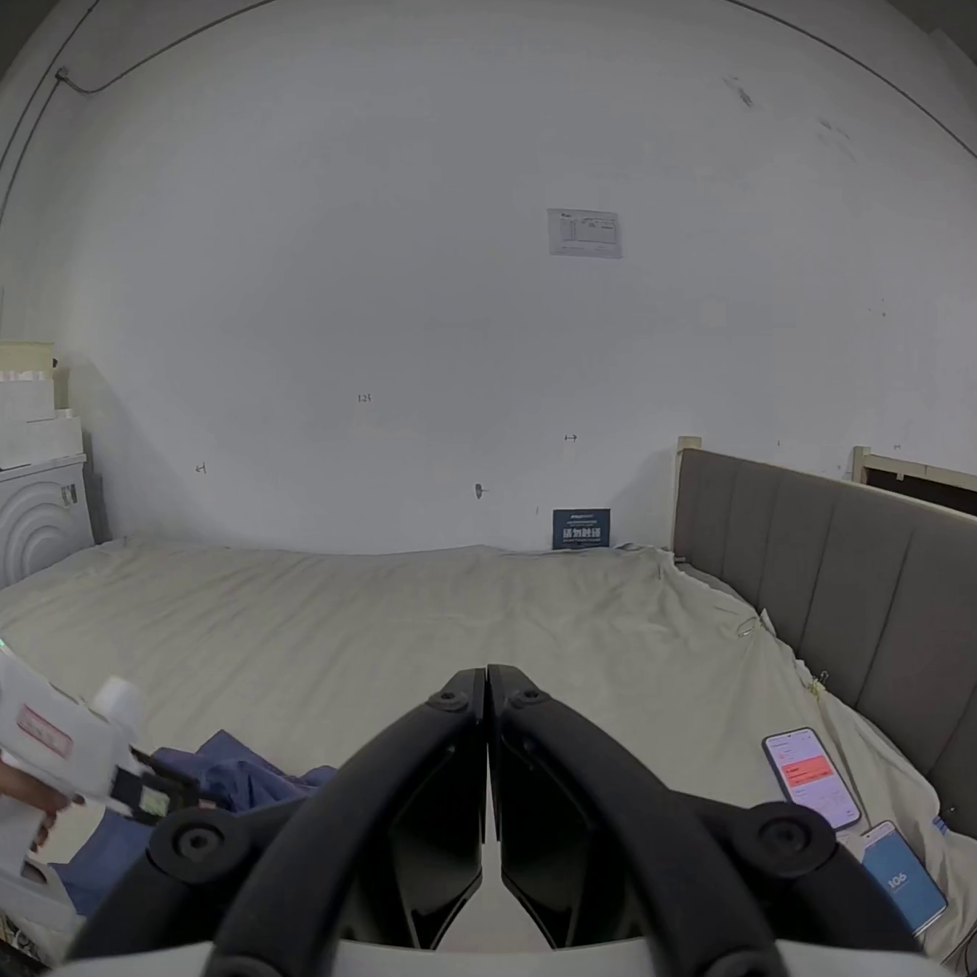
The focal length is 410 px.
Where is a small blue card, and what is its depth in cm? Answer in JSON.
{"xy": [573, 527], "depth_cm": 123.8}
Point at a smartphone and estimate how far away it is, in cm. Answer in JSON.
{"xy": [801, 744], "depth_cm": 35.5}
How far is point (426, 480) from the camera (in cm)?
121.6
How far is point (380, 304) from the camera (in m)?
1.12
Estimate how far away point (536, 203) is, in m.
1.06
